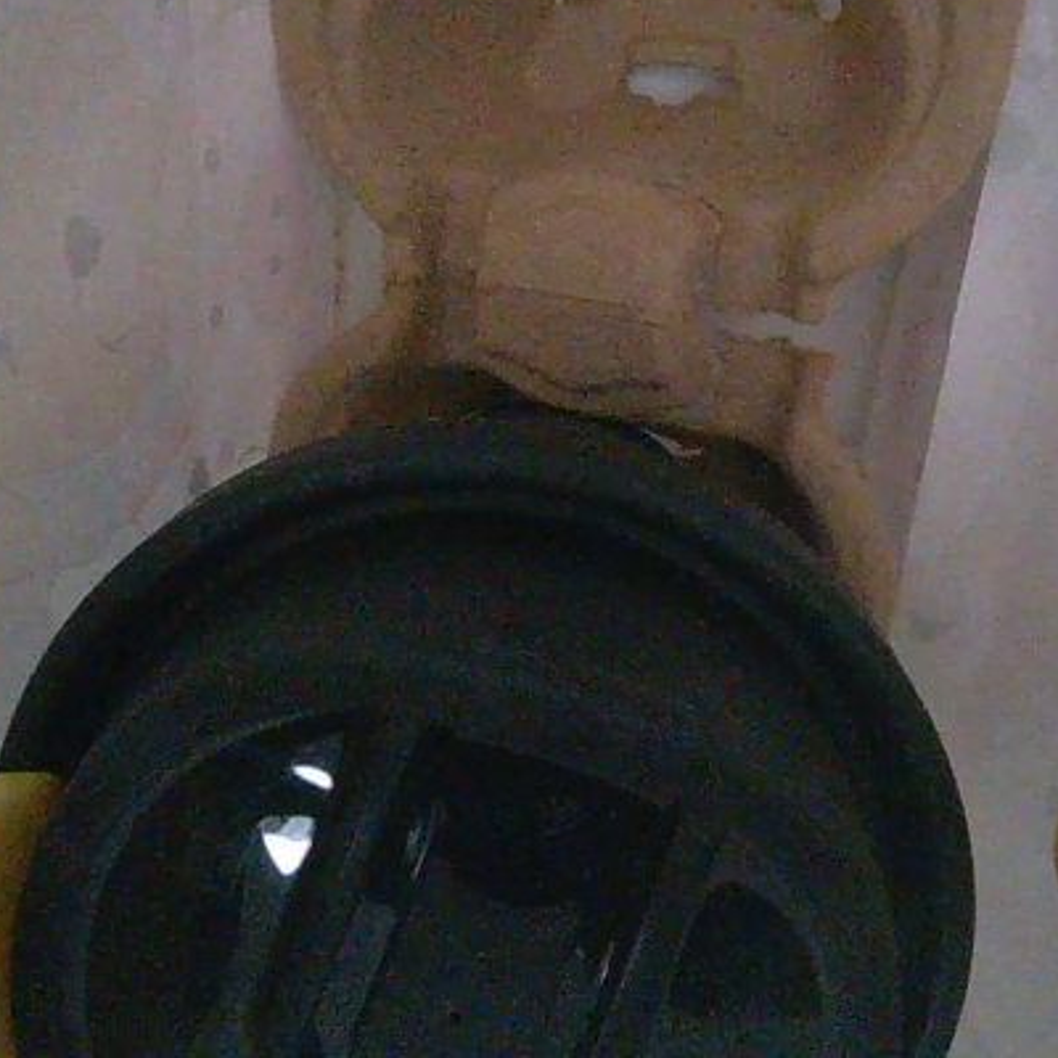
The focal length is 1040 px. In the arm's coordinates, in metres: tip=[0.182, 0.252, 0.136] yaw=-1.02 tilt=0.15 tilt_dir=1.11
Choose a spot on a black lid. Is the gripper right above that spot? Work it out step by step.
Black lid: pixel (501, 768)
Going straight down, the gripper lands at: (570, 815)
Gap right in the picture ≈ -0.006 m
Gap up in the picture ≈ 0.008 m
Picture right, in the arm's axes = (cos(yaw), sin(yaw)) = (cos(-1.02), sin(-1.02)) = (0.523, -0.852)
Picture up, in the arm's axes = (-sin(yaw), cos(yaw)) = (0.852, 0.523)
Move = gap right × picture right + gap up × picture up = -0.006 × (0.523, -0.852) + 0.008 × (0.852, 0.523) = (0.004, 0.009) m
Target = tip + move = (0.182, 0.252) + (0.004, 0.009) = (0.186, 0.261) m
Distance to move = √(0.004² + 0.009²) = 0.010 m
Lined up (within 0.02 m)? 0.010 < 0.02, so yes
